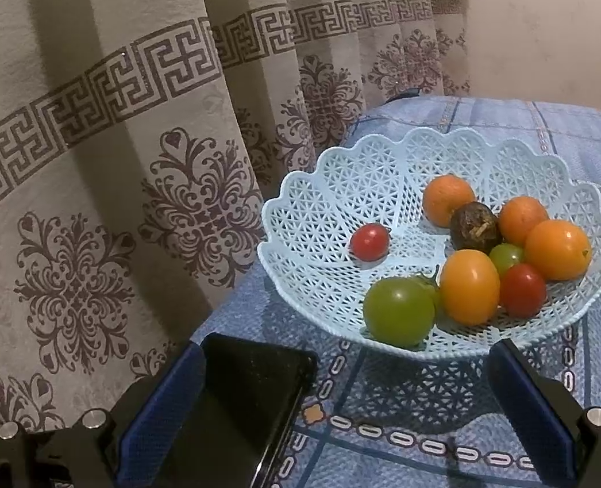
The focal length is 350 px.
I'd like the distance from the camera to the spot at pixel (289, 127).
It's about 0.331 metres away.

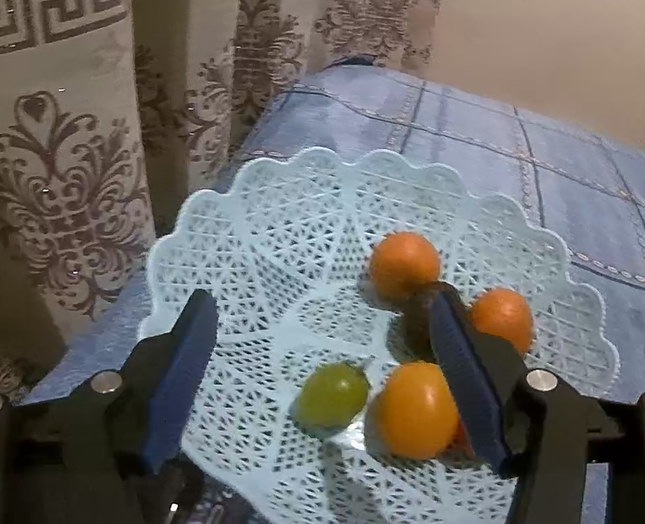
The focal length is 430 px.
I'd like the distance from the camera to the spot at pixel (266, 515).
It's about 0.108 metres away.

